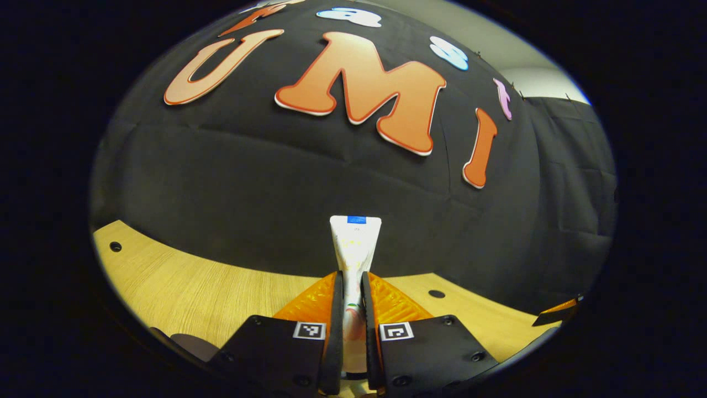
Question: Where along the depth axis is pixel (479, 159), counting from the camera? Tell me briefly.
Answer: Estimated at 462 millimetres.

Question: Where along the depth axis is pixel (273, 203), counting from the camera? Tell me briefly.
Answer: Estimated at 320 millimetres.

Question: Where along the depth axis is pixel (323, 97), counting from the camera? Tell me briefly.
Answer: Estimated at 288 millimetres.

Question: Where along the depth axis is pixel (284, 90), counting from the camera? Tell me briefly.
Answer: Estimated at 259 millimetres.

